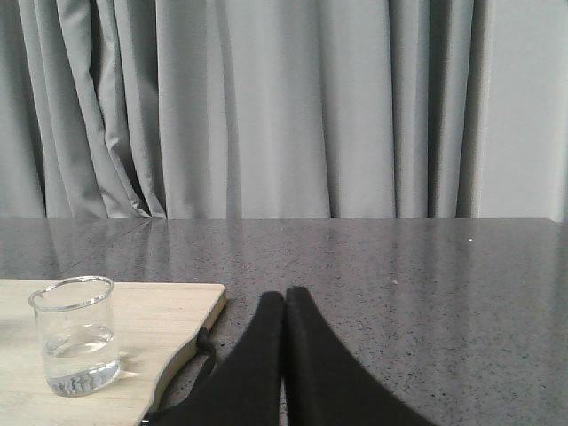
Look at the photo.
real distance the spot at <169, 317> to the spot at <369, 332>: 170 mm
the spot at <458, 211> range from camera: 756 mm
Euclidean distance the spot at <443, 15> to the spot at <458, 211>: 319 mm
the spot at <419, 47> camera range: 665 mm
